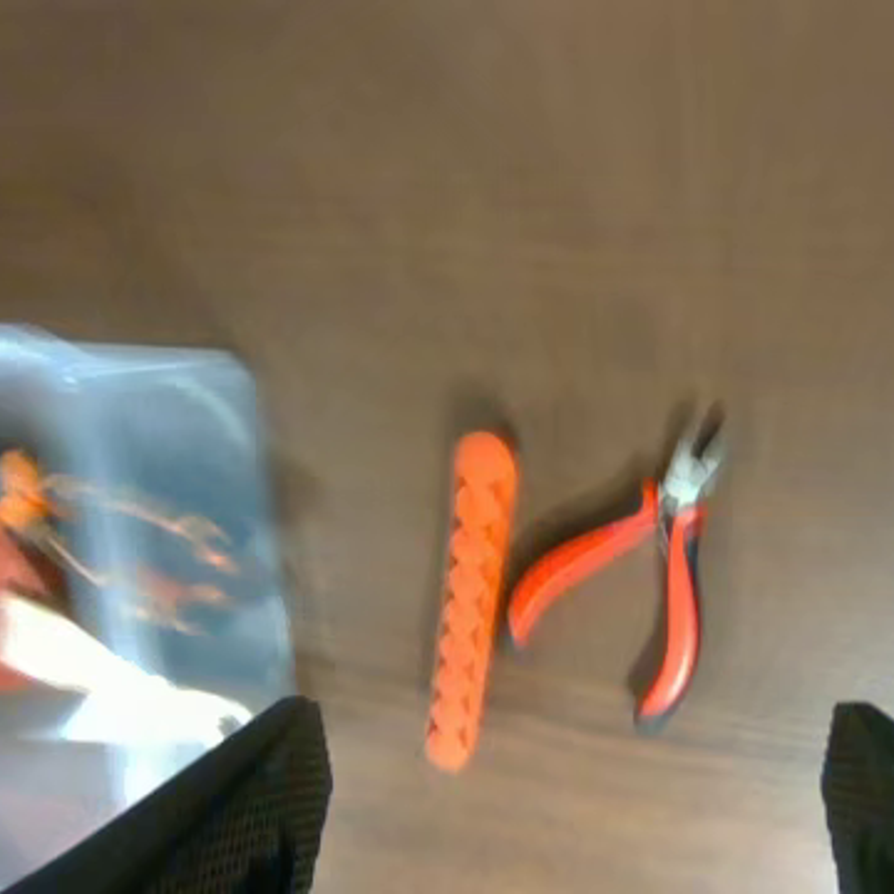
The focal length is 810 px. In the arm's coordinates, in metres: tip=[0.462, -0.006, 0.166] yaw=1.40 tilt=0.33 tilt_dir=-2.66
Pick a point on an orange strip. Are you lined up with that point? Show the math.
Orange strip: pixel (483, 460)
Spot straight below the gripper: (677, 466)
Error right in the picture ≈ -0.066 m
Error up in the picture ≈ -0.001 m
Picture right, in the arm's axes = (cos(yaw), sin(yaw)) = (cos(1.40), sin(1.40)) = (0.170, 0.985)
Picture up, in the arm's axes = (-sin(yaw), cos(yaw)) = (-0.985, 0.170)
Move = error right * picture right + error up * picture up = -0.066 * (0.170, 0.985) + (-0.001) * (-0.985, 0.170) = (-0.010, -0.065) m
Goal = tip + move = (0.462, -0.006) + (-0.010, -0.065) = (0.452, -0.071) m
Distance to move = sqrt((-0.010)^2 + (-0.065)^2) = 0.066 m
Lined up (within 0.02 m)? 0.066 >= 0.02, so no
